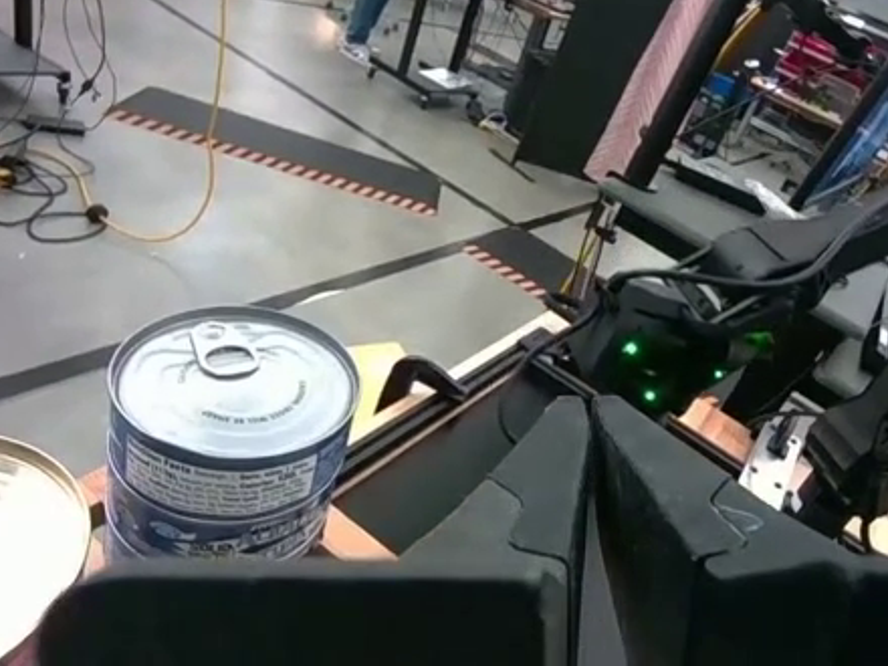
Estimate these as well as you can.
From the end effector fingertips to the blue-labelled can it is 15.7 cm.
